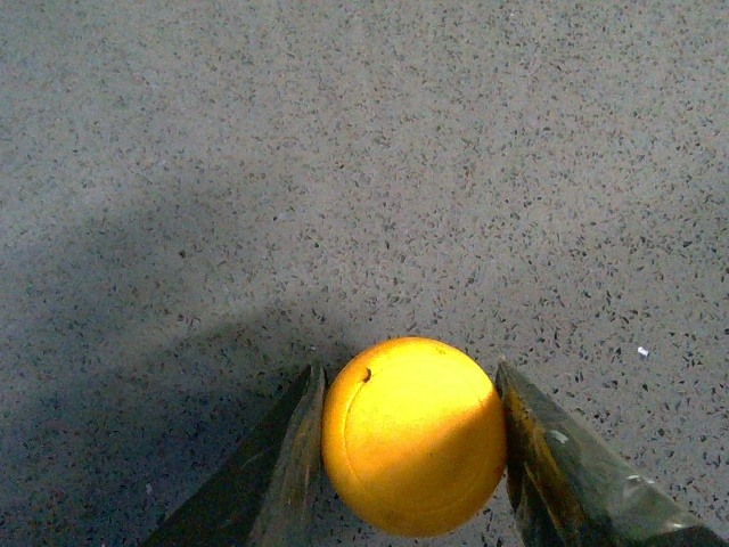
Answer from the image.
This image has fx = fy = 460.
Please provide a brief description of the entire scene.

A round yellow-orange object with a thin curved line and a small dark mark on it sits between two gripper fingers at the bottom of the view. Beneath it is a grey surface covered in fine dark speckles, with a shadow falling across the left side. A small white fleck is visible on the surface to the right.

Next, the distance between the spot at pixel (705, 213) and the spot at (412, 435). Answer in cm. Format: JSON

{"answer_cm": 17.4}

Kindly provide the distance between the spot at pixel (598, 113) and the spot at pixel (107, 519). Answer in cm. Format: JSON

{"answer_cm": 25.5}

which is deeper the spot at (412, 435) or the spot at pixel (107, 519)
Format: JSON

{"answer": "spot at pixel (107, 519)"}

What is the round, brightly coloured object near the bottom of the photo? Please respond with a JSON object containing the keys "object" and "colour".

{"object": "round, smooth item resembling a ball", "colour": "yellow-orange"}

What's the z-distance of the spot at pixel (598, 113) from the camera? Answer in cm. Format: JSON

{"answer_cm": 20.6}

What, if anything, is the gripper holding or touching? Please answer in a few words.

A round yellow-orange object.

